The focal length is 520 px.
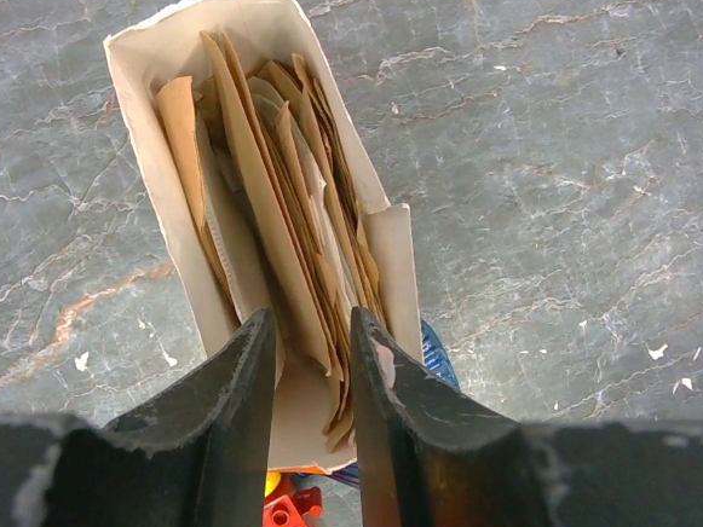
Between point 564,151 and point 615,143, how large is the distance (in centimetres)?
2.8

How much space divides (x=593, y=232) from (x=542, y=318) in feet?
0.176

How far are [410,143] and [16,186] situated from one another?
0.207m

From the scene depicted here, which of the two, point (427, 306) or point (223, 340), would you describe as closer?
point (223, 340)

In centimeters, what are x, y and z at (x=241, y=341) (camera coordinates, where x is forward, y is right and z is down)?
(11.4, -2.4, 1.7)

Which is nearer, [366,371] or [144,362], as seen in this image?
[366,371]

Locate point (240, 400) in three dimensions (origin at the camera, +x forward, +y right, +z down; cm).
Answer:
(8.3, -1.8, 2.2)

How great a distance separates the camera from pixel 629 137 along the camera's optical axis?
0.942ft

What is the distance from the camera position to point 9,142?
25.7 cm

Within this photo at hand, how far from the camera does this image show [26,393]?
0.270 metres

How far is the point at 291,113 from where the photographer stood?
164mm

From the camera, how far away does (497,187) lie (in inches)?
11.15

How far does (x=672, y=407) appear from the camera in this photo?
1.000 ft

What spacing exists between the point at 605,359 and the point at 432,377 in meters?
0.241

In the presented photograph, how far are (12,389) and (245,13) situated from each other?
0.239m

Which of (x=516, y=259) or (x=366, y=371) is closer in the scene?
(x=366, y=371)

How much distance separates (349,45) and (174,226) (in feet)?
0.532

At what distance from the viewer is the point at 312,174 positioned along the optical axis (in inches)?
6.38

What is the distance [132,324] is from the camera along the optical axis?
272 millimetres

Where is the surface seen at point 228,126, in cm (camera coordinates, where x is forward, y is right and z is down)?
(16.9, -4.1, -4.5)

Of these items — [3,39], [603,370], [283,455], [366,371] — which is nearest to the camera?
[366,371]

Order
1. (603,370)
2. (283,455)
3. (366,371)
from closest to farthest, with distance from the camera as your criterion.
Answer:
(366,371), (283,455), (603,370)

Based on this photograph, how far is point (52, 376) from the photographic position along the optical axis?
10.66 inches
